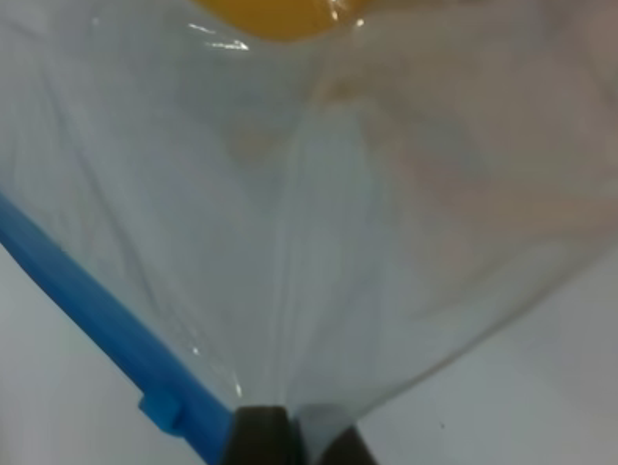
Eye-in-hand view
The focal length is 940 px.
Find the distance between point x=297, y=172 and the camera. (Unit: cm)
29.7 cm
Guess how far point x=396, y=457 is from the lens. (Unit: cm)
27.3 cm
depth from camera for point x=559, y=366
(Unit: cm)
23.4 cm
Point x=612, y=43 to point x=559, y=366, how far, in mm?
77 mm
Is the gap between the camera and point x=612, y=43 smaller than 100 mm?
No
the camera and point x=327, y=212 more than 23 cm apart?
Yes
